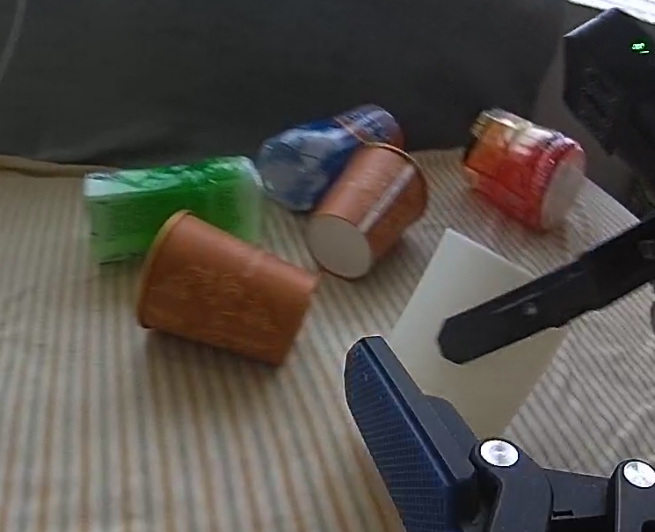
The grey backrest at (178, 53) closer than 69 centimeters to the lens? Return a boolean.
True
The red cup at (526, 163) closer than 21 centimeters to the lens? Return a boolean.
False
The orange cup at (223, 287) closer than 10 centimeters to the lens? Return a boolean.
False
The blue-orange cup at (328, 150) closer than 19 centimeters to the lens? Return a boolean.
False
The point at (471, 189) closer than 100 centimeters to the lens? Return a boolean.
True
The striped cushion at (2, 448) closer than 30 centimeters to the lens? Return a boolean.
True
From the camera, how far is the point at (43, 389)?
That's 26 centimeters.
